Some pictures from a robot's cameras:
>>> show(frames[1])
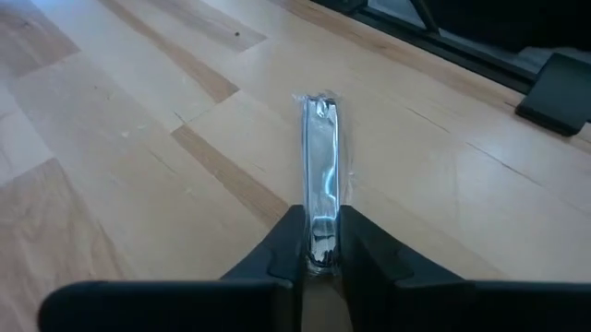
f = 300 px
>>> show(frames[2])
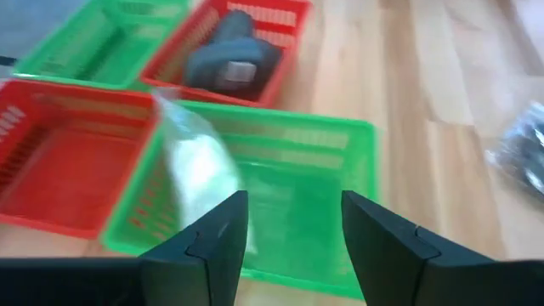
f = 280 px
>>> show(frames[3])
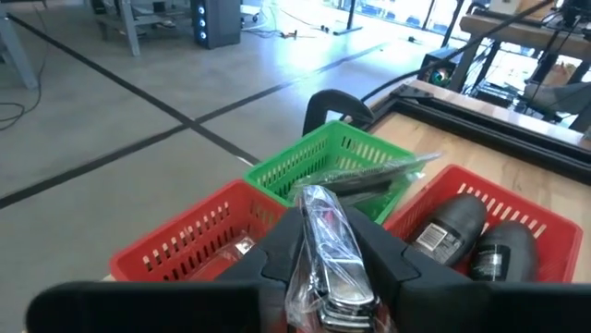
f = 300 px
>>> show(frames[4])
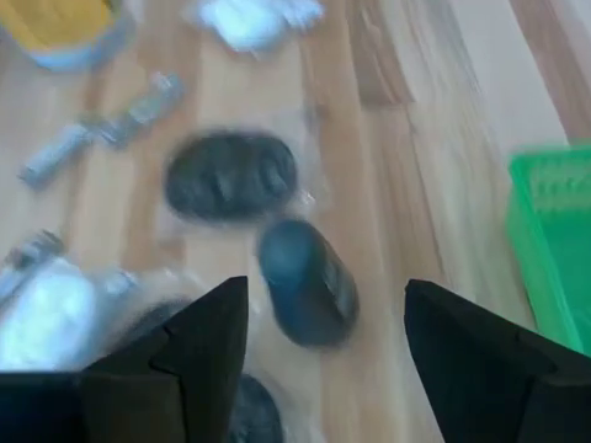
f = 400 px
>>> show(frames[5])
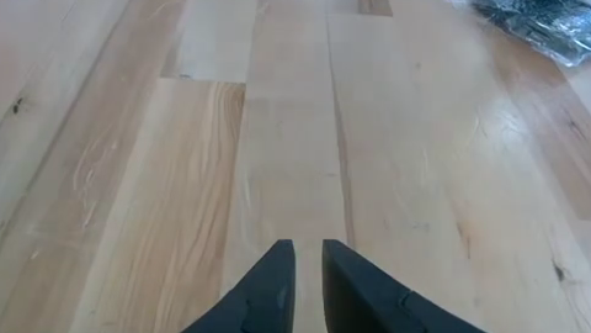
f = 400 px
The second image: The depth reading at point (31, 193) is twenty-three centimetres.
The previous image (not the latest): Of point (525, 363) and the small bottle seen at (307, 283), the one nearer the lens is point (525, 363).
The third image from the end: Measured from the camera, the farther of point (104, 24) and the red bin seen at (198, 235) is point (104, 24).
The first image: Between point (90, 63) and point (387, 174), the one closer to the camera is point (387, 174).
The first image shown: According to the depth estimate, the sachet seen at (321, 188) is ten centimetres from the camera.
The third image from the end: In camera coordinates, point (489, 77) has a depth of two hundred forty-two centimetres.
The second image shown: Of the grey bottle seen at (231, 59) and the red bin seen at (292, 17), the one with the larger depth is the red bin.
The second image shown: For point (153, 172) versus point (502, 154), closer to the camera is point (153, 172).
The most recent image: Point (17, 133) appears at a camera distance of sixteen centimetres.
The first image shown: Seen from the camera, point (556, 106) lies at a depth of thirteen centimetres.
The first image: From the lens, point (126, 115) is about thirteen centimetres away.
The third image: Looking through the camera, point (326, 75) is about two hundred ninety-nine centimetres away.
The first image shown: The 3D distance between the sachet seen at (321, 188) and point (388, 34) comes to eleven centimetres.
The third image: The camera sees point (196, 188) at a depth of one hundred fifty-six centimetres.
